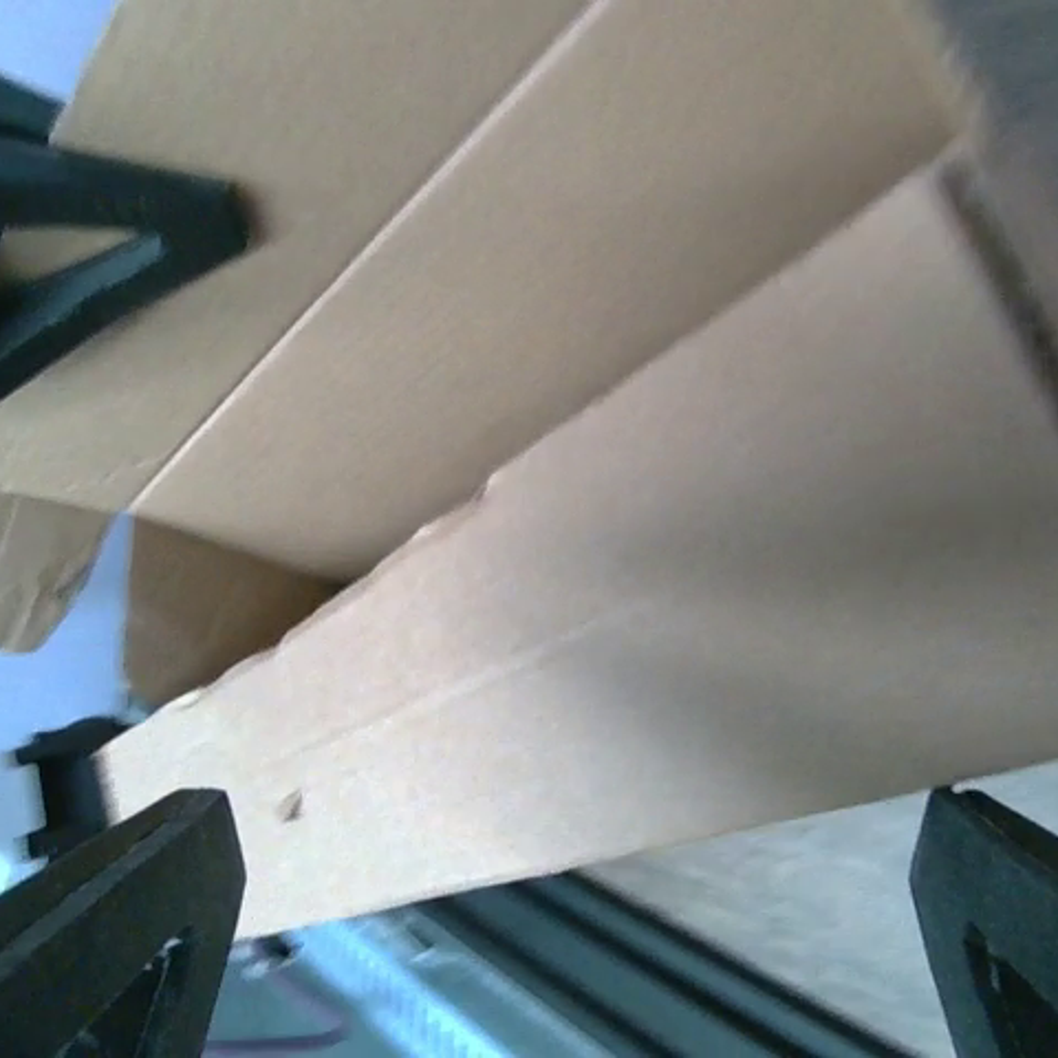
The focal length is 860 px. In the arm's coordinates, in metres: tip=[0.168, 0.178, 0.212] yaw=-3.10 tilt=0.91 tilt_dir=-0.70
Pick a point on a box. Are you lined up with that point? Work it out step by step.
Box: pixel (737, 461)
Where the gripper would land if it went straight down: (688, 813)
Error right in the image ≈ 0.013 m
Error up in the image ≈ 0.043 m
Image right, in the arm's axes = (cos(yaw), sin(yaw)) = (cos(-3.10), sin(-3.10)) = (-0.999, -0.042)
Image up, in the arm's axes = (-sin(yaw), cos(yaw)) = (0.042, -0.999)
Move = error right * image right + error up * image up = 0.013 * (-0.999, -0.042) + 0.043 * (0.042, -0.999) = (-0.011, -0.044) m
New position = tip + move = (0.168, 0.178) + (-0.011, -0.044) = (0.157, 0.134) m
Length of the move = sqrt((-0.011)^2 + (-0.044)^2) = 0.045 m
Lined up (within 0.02 m)? 0.045 >= 0.02, so no
